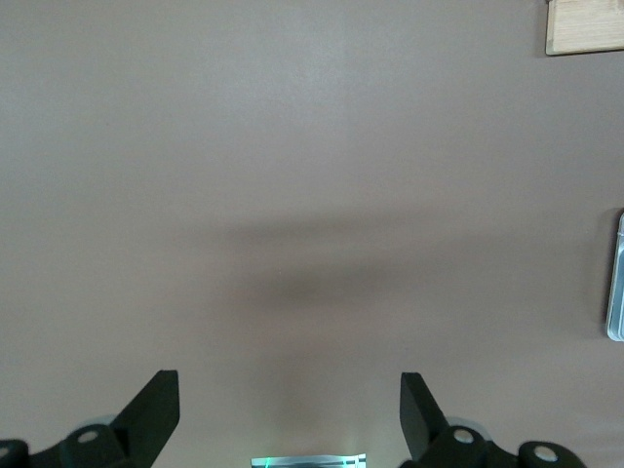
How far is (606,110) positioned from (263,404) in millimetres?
641

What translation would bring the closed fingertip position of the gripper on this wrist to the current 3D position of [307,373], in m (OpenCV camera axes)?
(-0.001, 0.149, 0.423)

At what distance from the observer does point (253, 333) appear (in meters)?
0.569

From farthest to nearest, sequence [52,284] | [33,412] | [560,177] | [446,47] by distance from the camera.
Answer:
[33,412] → [52,284] → [560,177] → [446,47]

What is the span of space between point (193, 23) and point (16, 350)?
54.7 cm

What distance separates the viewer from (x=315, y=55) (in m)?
0.468

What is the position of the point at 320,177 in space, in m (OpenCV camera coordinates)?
(0.007, -0.081, 0.508)

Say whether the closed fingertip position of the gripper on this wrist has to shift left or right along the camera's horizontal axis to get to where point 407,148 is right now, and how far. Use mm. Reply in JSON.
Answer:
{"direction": "right", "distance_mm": 132}

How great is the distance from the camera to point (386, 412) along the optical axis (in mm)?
606

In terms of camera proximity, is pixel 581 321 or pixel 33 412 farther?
pixel 33 412

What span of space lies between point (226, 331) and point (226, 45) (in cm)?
39.4

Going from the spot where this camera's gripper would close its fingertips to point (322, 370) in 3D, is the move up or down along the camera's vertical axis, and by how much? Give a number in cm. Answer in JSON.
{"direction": "down", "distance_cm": 14.4}

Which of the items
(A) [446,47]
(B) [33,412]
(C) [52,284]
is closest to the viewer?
(A) [446,47]

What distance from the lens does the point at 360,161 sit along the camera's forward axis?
1.649 ft

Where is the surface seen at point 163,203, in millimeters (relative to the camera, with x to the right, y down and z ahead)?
(-208, -48, 517)

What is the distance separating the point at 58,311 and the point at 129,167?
0.250m

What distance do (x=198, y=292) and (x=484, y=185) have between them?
42.9 cm

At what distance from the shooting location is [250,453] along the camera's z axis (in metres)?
0.629

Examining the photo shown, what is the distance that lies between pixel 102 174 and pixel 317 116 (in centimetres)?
29.8

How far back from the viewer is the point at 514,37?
0.463 m

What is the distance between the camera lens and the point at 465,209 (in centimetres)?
52.0

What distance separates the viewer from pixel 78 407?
603 millimetres

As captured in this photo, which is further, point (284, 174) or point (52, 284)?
point (52, 284)

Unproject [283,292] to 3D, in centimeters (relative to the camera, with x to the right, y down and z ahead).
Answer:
(-4.6, 7.8, 55.1)

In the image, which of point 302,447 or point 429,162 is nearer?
point 429,162

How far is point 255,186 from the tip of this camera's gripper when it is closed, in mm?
378

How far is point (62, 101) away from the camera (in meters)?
0.482
